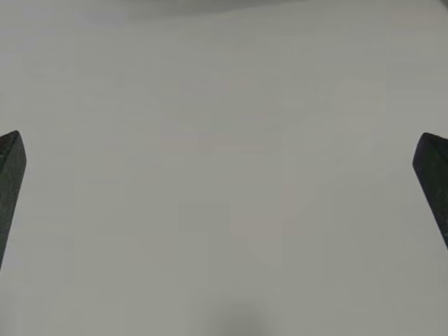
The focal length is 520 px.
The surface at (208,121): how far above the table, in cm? 0.0
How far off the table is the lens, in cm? 19.2
